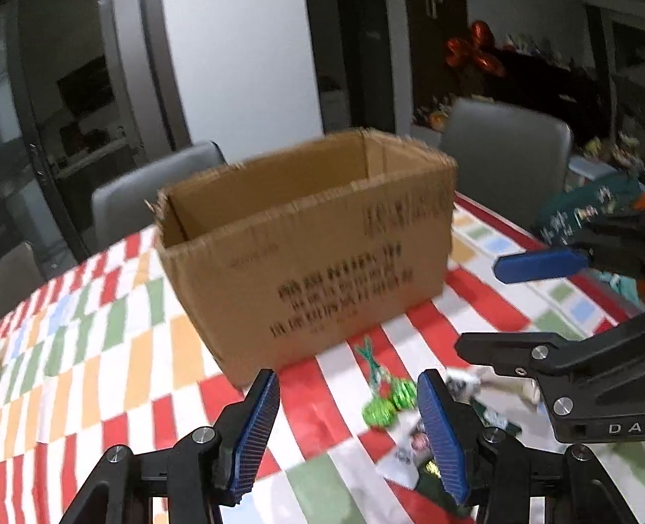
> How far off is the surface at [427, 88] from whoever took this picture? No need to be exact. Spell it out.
Eighty-seven inches.
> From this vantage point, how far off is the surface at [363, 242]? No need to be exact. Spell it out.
Nine inches.
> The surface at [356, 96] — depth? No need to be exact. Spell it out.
One hundred twenty-three inches.
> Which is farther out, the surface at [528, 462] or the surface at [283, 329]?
The surface at [283, 329].
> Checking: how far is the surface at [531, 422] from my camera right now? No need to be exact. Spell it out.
Seven inches.
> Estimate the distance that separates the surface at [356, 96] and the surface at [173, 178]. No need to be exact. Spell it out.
One hundred nineteen inches.
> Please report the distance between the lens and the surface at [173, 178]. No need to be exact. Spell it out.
Twenty-seven inches.
